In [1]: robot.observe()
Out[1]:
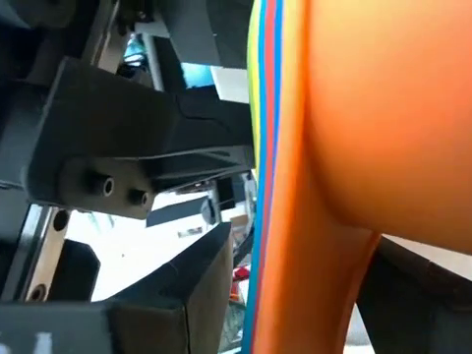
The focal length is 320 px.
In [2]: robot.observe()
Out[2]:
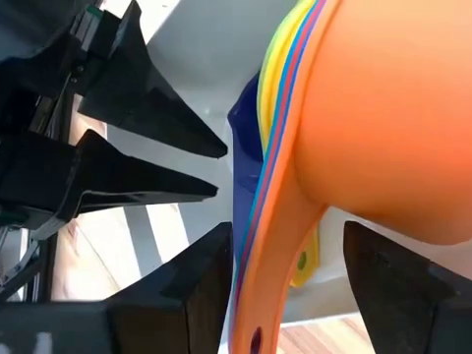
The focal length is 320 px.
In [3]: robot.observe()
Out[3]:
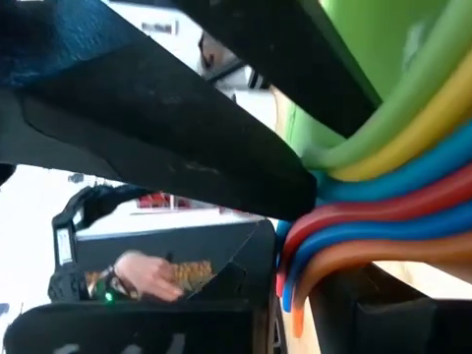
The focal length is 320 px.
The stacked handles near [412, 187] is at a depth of 6 cm.
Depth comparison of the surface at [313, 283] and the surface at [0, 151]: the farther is the surface at [313, 283].
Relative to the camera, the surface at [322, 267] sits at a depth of 8 cm.
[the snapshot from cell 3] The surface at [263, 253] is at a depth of 8 cm.
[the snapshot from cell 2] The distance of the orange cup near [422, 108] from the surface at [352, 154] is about 2 cm.
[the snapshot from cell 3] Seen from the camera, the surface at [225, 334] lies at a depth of 4 cm.
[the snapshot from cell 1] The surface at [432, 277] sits 6 cm from the camera.
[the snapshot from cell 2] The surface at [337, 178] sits 9 cm from the camera.
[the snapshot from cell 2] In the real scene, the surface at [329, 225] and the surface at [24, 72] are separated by 15 cm, point to point.
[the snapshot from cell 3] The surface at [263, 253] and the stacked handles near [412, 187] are 4 cm apart.
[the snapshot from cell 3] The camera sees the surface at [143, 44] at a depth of 6 cm.
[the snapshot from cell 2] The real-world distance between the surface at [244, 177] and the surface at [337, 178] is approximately 9 cm.
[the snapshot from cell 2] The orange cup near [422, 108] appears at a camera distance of 7 cm.
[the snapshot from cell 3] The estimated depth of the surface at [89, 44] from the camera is 5 cm.
